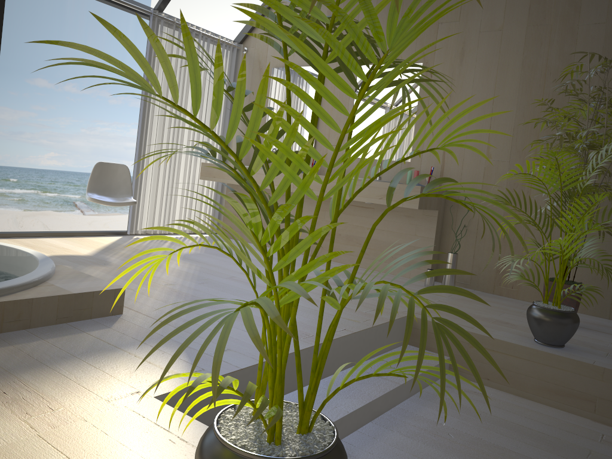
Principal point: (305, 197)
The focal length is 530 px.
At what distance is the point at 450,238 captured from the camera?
14.4ft

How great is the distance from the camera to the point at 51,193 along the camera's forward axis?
14.0 metres

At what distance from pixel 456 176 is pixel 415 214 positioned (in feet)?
1.53

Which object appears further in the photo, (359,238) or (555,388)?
(359,238)

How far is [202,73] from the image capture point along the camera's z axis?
17.7 ft

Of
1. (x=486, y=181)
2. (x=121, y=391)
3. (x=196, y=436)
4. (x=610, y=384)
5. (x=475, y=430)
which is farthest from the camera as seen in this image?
(x=486, y=181)

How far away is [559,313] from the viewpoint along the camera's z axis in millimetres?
2709

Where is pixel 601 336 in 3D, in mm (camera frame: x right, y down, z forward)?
(1763, 826, 3157)

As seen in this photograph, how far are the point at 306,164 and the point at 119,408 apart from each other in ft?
3.55

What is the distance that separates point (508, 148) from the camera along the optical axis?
414cm

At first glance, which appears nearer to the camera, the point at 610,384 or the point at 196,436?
the point at 196,436

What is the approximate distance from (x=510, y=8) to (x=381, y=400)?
328cm

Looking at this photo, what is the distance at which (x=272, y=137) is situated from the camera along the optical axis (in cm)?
84

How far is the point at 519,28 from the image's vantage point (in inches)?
162

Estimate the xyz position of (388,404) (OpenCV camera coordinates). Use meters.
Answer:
(0.37, 0.92, 2.37)

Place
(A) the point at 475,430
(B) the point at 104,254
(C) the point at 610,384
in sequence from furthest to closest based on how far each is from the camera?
(B) the point at 104,254 > (C) the point at 610,384 > (A) the point at 475,430

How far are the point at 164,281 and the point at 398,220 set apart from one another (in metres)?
2.11

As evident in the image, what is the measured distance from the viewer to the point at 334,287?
12.1ft

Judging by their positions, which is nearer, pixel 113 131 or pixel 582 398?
pixel 582 398

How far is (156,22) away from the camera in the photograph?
4845 mm

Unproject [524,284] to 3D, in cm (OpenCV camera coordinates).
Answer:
(166, 66, 402)

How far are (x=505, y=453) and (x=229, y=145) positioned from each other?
433 cm

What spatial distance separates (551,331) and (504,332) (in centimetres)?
30
